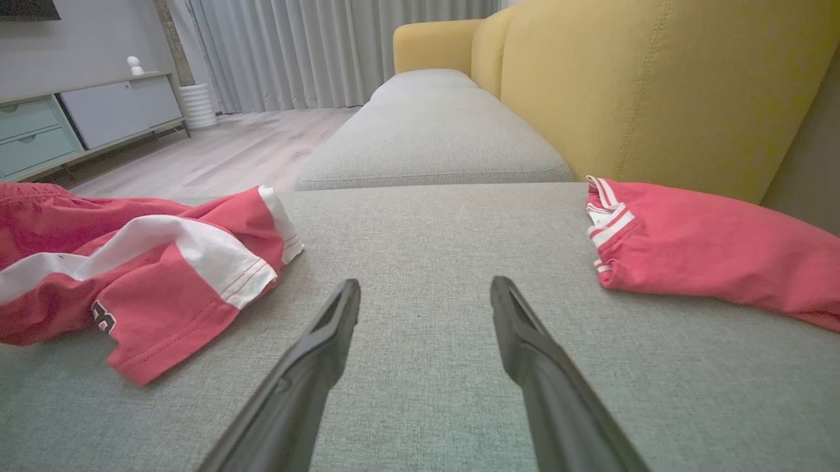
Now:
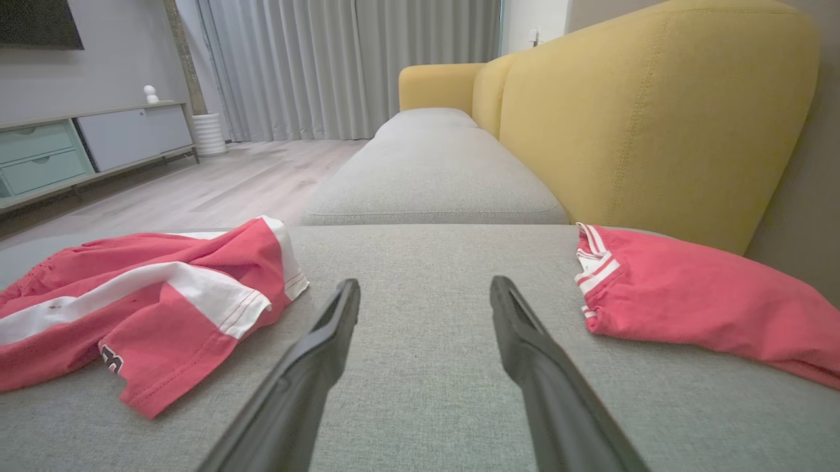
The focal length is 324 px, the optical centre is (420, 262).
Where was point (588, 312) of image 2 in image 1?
[601, 266]
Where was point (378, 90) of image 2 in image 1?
[371, 53]
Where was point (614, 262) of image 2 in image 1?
[628, 214]
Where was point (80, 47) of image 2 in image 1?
[56, 17]
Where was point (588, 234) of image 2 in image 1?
[599, 188]
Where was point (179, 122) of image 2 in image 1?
[166, 95]
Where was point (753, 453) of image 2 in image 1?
[780, 406]
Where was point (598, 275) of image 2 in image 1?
[612, 227]
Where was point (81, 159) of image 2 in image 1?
[69, 137]
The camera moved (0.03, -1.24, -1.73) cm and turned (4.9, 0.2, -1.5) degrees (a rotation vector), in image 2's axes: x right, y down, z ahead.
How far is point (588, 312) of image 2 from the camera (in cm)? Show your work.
Match in image 1: (601, 266)
Lens distortion: small
Without the rotation = (601, 266) rotated by (-4.9, -0.2, 1.5) degrees = (600, 299)
Disparity in y = 299 − 312 = -13 px
Pixels from centre = 299 − 262 = 37 px
Depth = (focal length × move down − pixels from centre × move ahead) / disparity = (324 × (-1.24) − 37 × (-1.73)) / (-13) = (-401.76 − (-64.01)) / (-13) = -337.75 / (-13) = 26.0 cm
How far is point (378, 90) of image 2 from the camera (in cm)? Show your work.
Match in image 1: (371, 53)
Lens distortion: small
Without the rotation = (371, 53) rotated by (-4.9, -0.2, 1.5) degrees = (377, 89)
Disparity in x = 377 − 378 = -1 px, too small to triangulate
Depth ≈ 336.4 cm
